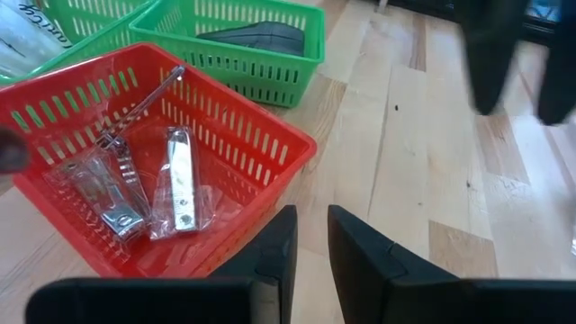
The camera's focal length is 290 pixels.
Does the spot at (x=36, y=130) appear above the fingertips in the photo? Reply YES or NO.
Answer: YES.
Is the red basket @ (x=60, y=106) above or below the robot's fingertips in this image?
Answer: Above.
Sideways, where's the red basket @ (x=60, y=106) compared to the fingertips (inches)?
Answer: 5.9 in to the left.
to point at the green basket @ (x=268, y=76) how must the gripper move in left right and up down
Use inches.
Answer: 1.1 in to the left, 1.7 in up.
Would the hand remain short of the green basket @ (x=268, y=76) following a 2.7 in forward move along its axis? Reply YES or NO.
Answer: YES.
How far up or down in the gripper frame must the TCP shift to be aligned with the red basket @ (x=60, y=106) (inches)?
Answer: 1.1 in up.
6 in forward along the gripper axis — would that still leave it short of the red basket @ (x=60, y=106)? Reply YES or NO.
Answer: NO.
